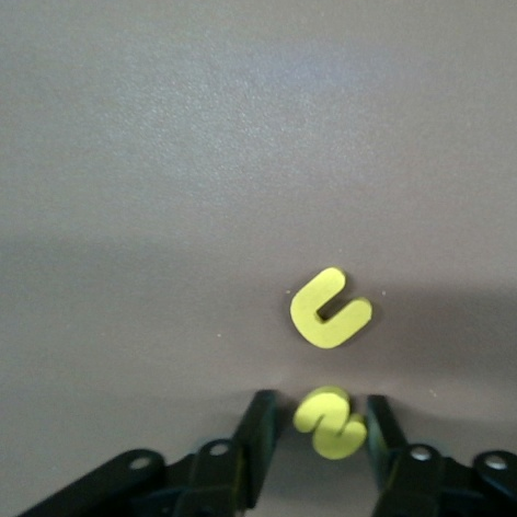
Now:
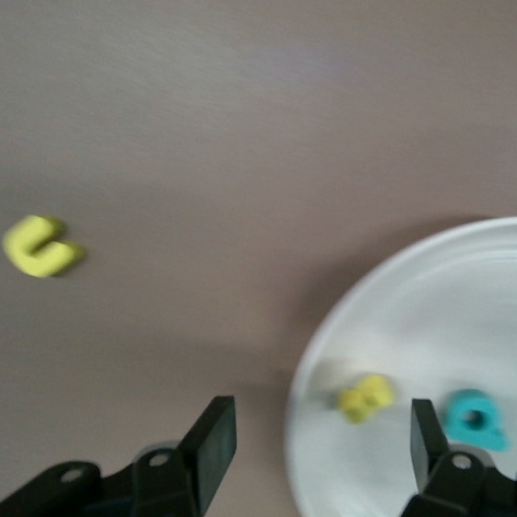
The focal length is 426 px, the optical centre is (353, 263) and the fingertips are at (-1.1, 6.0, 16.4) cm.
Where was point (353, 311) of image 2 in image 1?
out of view
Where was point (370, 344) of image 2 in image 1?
out of view
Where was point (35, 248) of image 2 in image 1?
[328, 310]
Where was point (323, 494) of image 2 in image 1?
out of view
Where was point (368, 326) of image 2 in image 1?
out of view
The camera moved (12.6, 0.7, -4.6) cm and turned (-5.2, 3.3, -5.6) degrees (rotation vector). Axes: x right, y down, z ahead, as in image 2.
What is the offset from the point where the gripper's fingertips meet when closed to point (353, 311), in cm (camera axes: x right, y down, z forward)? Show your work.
Match in image 1: out of view, so can't triangulate
Depth ~ 17.7 cm
Right of the camera = (x - centre x) * depth / focal length = (353 - 353) * 17.7 / 426 = 0.0 cm
Down from the camera = (y - centre y) * depth / focal length = (311 - 263) * 17.7 / 426 = 2.0 cm
From the fingertips = (right, down, depth) - fingertips = (0.0, 2.0, 17.7) - (-1.1, 6.0, 16.4) = (1.1, -4.0, 1.3) cm
Is that point where the fingertips would close? no
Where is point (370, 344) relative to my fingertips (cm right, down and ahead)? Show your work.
Match in image 1: out of view, so can't triangulate
Depth ~ 19.5 cm
Right of the camera = (x - centre x) * depth / focal length = (370 - 353) * 19.5 / 426 = 0.8 cm
Down from the camera = (y - centre y) * depth / focal length = (344 - 263) * 19.5 / 426 = 3.7 cm
From the fingertips = (right, down, depth) - fingertips = (0.8, 3.7, 19.5) - (-1.1, 6.0, 16.4) = (1.9, -2.3, 3.1) cm
Is that point where the fingertips would close? no
